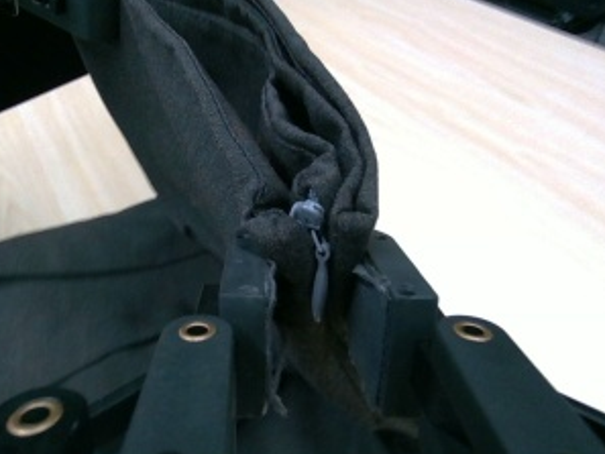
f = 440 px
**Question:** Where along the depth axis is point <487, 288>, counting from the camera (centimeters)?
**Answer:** 28.7 cm

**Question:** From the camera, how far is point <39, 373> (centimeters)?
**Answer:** 24.0 cm

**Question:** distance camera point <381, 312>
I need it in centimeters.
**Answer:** 7.7 cm

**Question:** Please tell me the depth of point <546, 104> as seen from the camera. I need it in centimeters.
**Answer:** 39.6 cm

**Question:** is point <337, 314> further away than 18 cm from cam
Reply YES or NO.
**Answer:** NO

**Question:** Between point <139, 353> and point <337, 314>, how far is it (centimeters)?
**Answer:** 19.3 cm

